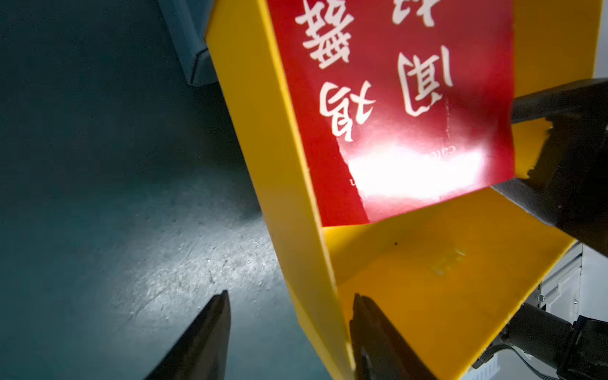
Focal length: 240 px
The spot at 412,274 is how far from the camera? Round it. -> 14 centimeters
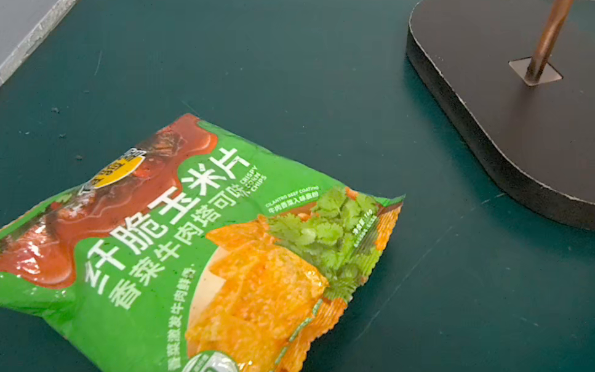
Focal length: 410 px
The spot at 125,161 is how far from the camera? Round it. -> 21 centimeters
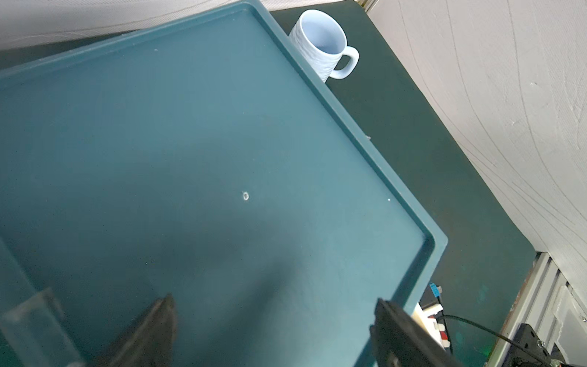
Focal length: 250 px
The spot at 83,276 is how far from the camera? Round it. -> 9 centimeters
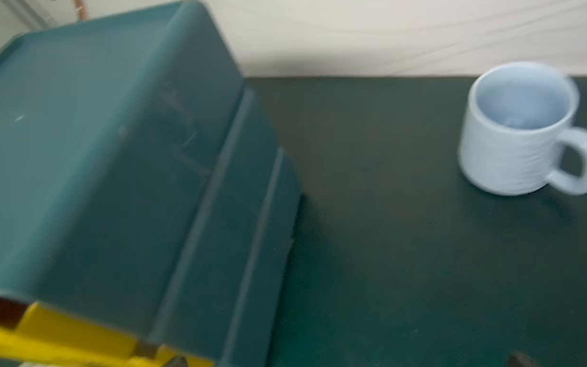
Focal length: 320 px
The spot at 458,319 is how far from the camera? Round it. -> 27 centimeters
